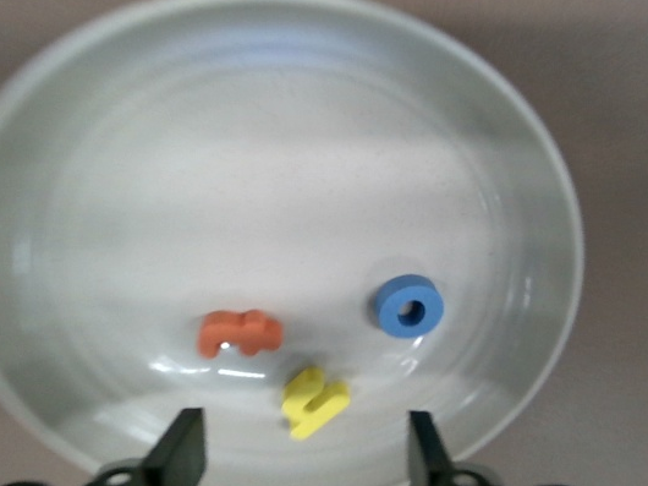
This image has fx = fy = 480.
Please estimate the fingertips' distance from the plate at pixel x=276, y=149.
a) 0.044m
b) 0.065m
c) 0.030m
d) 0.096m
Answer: d
